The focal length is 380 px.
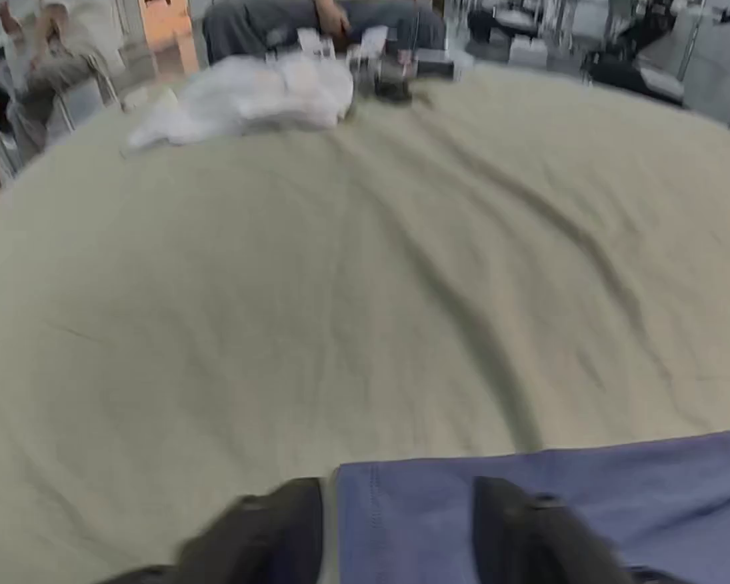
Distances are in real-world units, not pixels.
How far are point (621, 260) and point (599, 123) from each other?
1.258ft

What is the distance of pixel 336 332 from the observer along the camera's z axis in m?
0.230

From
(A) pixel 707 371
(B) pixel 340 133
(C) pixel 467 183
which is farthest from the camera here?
(B) pixel 340 133

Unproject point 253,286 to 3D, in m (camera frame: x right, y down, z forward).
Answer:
(-0.079, -0.005, 0.260)

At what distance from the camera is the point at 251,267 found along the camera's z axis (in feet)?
0.896

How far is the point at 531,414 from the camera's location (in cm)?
18.5

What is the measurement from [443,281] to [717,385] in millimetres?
221

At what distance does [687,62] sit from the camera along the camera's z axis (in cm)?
205.5

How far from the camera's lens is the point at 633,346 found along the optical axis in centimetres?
21.2

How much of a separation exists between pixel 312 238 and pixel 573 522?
10.31 inches

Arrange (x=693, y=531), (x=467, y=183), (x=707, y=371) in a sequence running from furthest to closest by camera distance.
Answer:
(x=467, y=183)
(x=707, y=371)
(x=693, y=531)

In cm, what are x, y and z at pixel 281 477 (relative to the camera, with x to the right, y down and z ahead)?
(-4.3, 9.0, 16.9)

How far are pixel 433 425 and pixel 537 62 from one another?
11.316 feet

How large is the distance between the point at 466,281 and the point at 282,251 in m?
0.138

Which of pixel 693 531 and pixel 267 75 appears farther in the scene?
pixel 267 75

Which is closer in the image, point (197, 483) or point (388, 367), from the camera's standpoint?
point (197, 483)

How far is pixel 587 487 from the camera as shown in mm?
153

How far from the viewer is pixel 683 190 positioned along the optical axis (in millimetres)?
369

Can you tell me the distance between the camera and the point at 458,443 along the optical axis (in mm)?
177

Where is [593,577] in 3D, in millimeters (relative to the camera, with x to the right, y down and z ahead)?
(40, 51, 46)

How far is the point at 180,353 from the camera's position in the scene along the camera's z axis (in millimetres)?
222

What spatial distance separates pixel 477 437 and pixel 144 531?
0.181 meters

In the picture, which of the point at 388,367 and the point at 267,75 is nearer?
the point at 388,367
